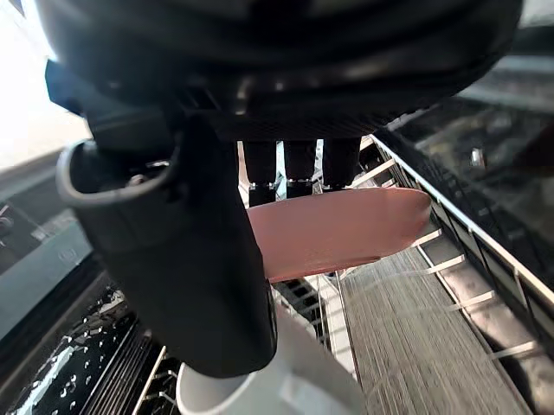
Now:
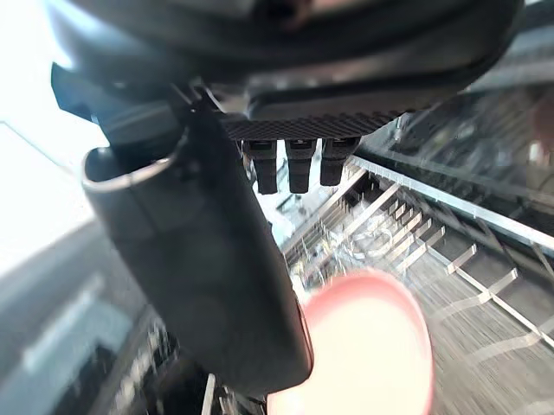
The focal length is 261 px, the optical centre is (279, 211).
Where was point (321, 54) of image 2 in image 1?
on the gripper
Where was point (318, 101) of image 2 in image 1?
on the gripper
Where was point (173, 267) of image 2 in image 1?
on the gripper
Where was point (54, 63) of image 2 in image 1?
on the gripper
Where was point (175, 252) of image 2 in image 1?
on the gripper
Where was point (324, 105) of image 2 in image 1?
on the gripper
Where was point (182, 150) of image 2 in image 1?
on the gripper
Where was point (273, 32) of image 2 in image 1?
on the gripper
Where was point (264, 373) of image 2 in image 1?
on the gripper
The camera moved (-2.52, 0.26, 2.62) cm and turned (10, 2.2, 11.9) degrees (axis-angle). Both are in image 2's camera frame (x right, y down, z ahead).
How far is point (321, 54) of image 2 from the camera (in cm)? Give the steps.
In image 1: it moves with the camera, so can't triangulate
Estimated depth ≈ 4.4 cm
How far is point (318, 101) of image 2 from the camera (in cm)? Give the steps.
In image 1: it moves with the camera, so can't triangulate
Estimated depth ≈ 5.3 cm
